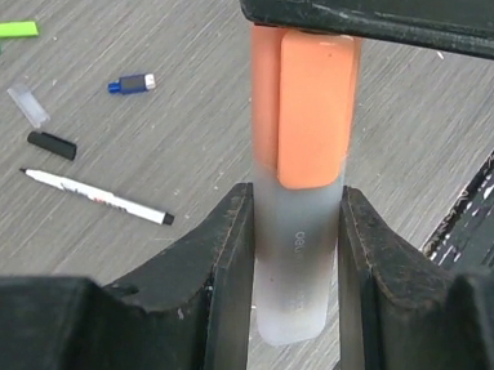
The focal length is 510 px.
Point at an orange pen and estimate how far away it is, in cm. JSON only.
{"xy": [306, 72], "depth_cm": 11.5}
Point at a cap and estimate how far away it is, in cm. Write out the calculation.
Pixel: (50, 143)
Endpoints: (28, 134), (75, 153)
Span in pixels = sqrt((75 - 28)^2 + (153 - 134)^2) = 51 px
Physical span ≈ 4.2 cm
Depth = focal length * physical span / span in pixels = 510 * 4.2 / 51 = 42.0 cm
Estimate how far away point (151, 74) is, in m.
0.457
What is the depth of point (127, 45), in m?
0.461
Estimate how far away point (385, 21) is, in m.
0.090
